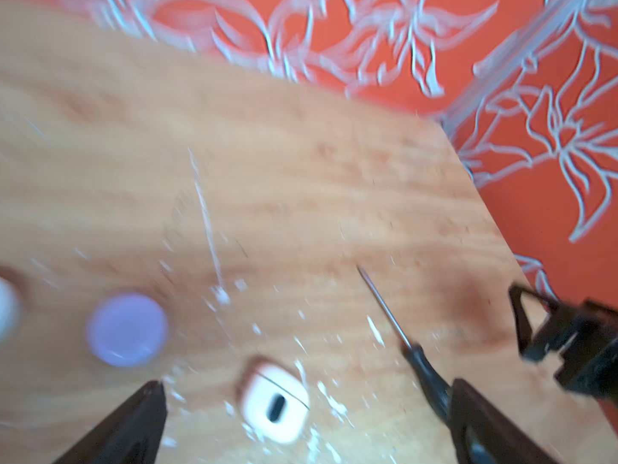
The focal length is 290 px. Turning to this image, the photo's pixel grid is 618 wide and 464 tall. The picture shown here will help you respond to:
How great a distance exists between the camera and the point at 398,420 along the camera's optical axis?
0.298m

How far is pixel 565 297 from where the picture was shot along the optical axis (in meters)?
0.552

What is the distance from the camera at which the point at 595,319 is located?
0.825 feet

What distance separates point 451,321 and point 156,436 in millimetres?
402

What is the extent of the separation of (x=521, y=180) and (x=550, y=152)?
6.8cm

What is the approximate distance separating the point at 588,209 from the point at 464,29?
0.382 m

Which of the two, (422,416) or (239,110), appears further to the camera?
(239,110)

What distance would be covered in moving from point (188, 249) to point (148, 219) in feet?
0.163

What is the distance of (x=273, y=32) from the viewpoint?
46.9 cm

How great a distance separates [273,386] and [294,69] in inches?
19.35

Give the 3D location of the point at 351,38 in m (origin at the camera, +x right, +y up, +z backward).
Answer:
(0.074, 0.319, -0.507)

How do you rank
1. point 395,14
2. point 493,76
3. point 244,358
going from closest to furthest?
point 244,358, point 395,14, point 493,76

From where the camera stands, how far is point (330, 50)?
51.5cm

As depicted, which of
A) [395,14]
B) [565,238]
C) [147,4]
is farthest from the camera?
[565,238]

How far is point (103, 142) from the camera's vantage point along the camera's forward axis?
0.315 meters

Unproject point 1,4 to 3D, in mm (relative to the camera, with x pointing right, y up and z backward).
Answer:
(-390, 268, -353)

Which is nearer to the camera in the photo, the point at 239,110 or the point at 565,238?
the point at 239,110

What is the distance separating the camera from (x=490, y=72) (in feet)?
2.095

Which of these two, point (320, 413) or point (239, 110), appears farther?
point (239, 110)

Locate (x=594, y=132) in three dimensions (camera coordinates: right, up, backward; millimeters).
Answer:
(509, 166, -521)

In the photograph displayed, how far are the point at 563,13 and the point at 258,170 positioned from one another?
2.116ft

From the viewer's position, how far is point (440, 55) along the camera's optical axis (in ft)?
1.888

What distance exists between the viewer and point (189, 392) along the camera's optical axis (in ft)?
0.767
